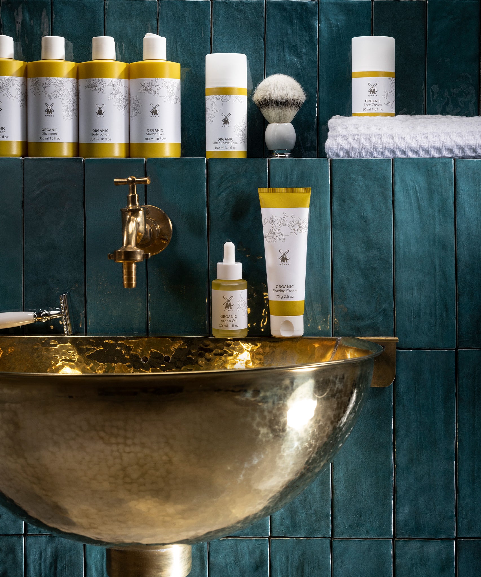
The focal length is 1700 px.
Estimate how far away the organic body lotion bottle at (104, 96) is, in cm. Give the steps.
Edge pixels: (104, 36), (104, 157)
Actual size across the line of sight ≈ 14.5 cm
Size in pixels = 157 - 36 = 121 px
Depth = focal length × actual size / size in pixels = 1700 × 14.5 / 121 = 203.7 cm
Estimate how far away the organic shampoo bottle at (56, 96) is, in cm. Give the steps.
Edge pixels: (53, 36), (52, 156)
Actual size across the line of sight ≈ 14.3 cm
Size in pixels = √((53 - 52)² + (156 - 36)²) = 120 px
Depth = focal length × actual size / size in pixels = 1700 × 14.3 / 120 = 202.6 cm
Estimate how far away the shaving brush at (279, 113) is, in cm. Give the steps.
Edge pixels: (291, 76), (272, 156)
Actual size across the line of sight ≈ 9.8 cm
Size in pixels = √((291 - 272)² + (156 - 76)²) = 82 px
Depth = focal length × actual size / size in pixels = 1700 × 9.8 / 82 = 203.2 cm
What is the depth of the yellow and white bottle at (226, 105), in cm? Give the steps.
Edge pixels: (226, 52), (226, 157)
Actual size across the line of sight ≈ 12.5 cm
Size in pixels = 157 - 52 = 105 px
Depth = focal length × actual size / size in pixels = 1700 × 12.5 / 105 = 202.4 cm
